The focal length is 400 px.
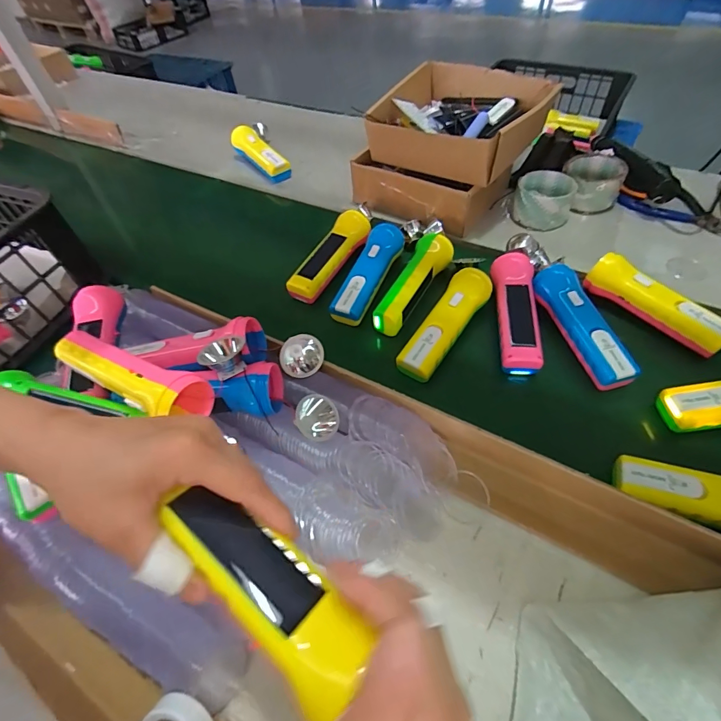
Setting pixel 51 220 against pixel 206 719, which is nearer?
pixel 206 719

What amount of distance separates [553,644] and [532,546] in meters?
0.068

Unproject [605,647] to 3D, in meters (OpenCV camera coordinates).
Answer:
(0.164, 0.192, 0.270)

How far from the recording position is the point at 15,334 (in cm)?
52.5

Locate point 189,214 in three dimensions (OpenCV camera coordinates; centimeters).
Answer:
(-38.3, -32.7, 90.7)

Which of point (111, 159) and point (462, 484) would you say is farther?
point (111, 159)

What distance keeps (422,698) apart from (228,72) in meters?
2.510

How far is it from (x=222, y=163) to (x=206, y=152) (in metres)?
0.068

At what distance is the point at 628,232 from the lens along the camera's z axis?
0.594 metres

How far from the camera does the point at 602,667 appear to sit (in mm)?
262

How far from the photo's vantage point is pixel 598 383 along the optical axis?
43.6cm

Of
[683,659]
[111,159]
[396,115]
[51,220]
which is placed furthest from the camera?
[111,159]

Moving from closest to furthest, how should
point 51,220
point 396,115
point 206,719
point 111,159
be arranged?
point 206,719, point 51,220, point 396,115, point 111,159

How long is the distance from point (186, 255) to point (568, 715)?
3.405 feet

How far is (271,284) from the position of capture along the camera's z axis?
35.89 inches

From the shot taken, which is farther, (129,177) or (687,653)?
(129,177)

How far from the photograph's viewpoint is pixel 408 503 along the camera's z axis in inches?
14.41

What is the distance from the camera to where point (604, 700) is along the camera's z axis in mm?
288

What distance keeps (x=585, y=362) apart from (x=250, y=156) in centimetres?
69.3

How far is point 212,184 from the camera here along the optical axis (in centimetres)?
81.7

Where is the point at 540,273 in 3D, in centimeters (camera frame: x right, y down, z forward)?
(22.5, -10.8, 50.6)

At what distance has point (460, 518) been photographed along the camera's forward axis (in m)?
0.365

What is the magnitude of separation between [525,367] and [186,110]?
3.416ft
